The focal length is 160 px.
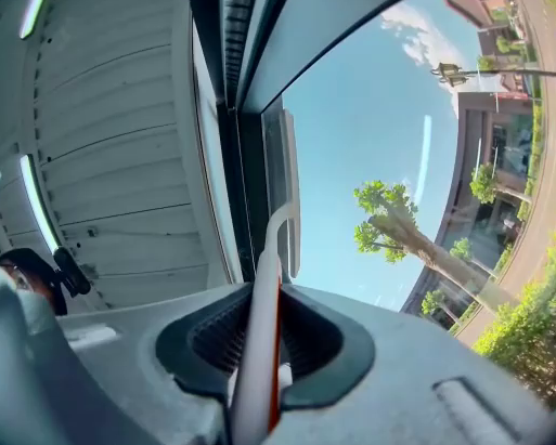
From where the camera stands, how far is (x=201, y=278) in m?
1.701

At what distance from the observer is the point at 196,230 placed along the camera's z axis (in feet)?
4.756

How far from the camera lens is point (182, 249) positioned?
1496mm

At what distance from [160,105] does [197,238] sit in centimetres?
122.0

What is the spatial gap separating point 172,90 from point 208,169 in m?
1.225

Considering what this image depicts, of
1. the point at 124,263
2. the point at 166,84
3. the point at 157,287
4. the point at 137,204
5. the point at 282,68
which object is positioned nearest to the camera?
the point at 282,68

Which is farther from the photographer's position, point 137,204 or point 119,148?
point 137,204

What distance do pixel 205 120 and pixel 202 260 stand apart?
1576 mm

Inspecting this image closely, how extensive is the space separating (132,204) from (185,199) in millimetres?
521

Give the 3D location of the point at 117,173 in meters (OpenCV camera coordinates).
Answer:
(-1.386, -0.387, 1.023)

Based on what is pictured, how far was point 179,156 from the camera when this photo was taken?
114.0 centimetres

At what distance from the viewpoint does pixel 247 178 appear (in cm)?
37.7

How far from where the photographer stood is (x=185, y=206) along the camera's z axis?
132.9 centimetres

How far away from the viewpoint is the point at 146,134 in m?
0.983

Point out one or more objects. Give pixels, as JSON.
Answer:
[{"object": "handle", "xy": [258, 357]}, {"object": "blade", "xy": [291, 201]}]

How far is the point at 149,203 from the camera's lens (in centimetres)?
121.8

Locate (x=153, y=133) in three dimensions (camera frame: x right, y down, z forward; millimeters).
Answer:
(-998, -692, 998)

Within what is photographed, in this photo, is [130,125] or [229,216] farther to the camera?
[130,125]
